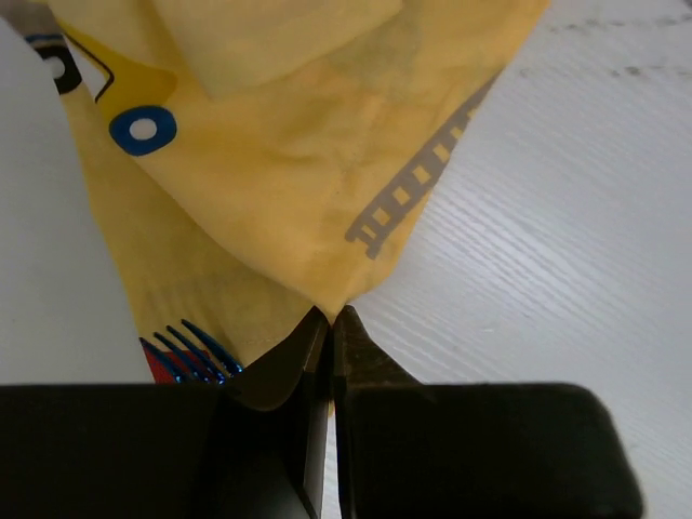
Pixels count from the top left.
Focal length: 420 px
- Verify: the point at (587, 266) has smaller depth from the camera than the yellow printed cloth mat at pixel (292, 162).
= No
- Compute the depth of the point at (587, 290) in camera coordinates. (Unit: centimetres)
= 17.2
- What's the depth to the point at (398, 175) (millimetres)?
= 151
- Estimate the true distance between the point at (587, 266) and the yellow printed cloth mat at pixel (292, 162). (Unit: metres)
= 0.124
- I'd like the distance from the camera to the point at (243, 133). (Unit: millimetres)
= 134
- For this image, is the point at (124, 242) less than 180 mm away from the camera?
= Yes
